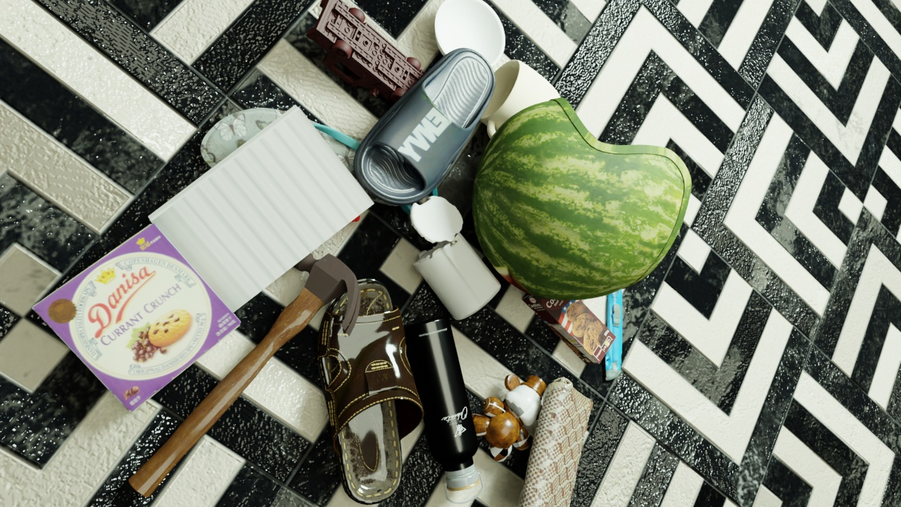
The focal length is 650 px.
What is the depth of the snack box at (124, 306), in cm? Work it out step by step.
Edges: (83, 363), (196, 272)
True span parallel to the image plane ≈ 15.7 cm
Apparent span = √((196 − 83)² + (363 − 272)²) = 145 px
Depth = focal length × true span / apparent span = 650 × 15.7 / 145 = 70.4 cm
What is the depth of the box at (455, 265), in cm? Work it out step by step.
Edges: (414, 203), (476, 312)
True span parallel to the image plane ≈ 16.2 cm
Apparent span = √((476 − 414)² + (312 − 203)²) = 125 px
Depth = focal length × true span / apparent span = 650 × 16.2 / 125 = 84.2 cm
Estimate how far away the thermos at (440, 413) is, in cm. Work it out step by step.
Edges: (425, 322), (468, 506)
True span parallel to the image plane ≈ 24.0 cm
Apparent span = √((468 − 425)² + (506 − 322)²) = 189 px
Depth = focal length × true span / apparent span = 650 × 24.0 / 189 = 82.5 cm
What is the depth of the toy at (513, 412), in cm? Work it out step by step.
Edges: (506, 375), (506, 458)
True span parallel to the image plane ≈ 10.9 cm
Apparent span = 458 − 375 = 83 px
Depth = focal length × true span / apparent span = 650 × 10.9 / 83 = 85.4 cm
